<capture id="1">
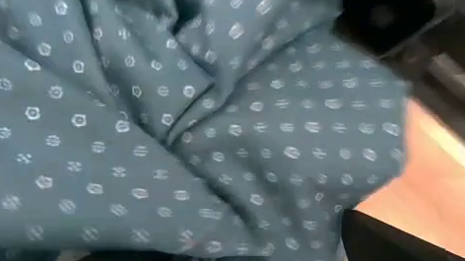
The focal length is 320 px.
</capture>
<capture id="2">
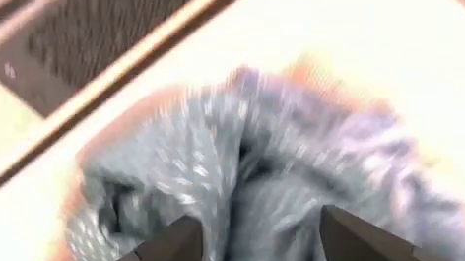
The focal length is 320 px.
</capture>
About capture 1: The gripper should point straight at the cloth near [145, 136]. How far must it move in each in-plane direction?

left 3.5 cm, then up 3.4 cm

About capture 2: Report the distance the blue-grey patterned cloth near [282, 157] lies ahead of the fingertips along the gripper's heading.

approximately 19.1 cm

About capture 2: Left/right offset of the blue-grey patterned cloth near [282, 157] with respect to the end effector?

right 3.4 cm

